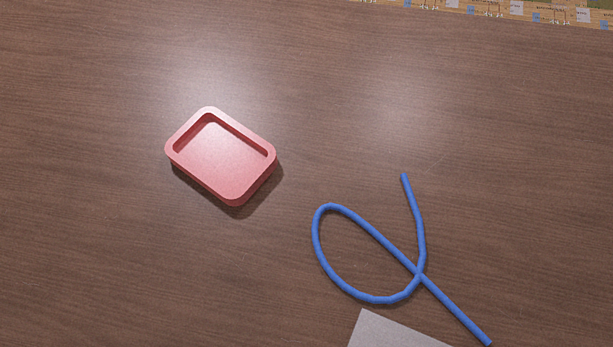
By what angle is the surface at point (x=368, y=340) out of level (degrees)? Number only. 0
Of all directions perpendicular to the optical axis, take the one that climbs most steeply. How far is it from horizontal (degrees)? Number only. 27
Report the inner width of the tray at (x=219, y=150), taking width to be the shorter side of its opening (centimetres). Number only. 5.2
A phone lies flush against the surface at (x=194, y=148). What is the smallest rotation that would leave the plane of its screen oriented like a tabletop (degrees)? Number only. 0
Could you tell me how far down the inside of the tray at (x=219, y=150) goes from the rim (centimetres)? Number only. 0.9
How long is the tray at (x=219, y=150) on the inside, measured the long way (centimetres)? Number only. 8.0
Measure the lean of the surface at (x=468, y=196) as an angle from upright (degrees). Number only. 90
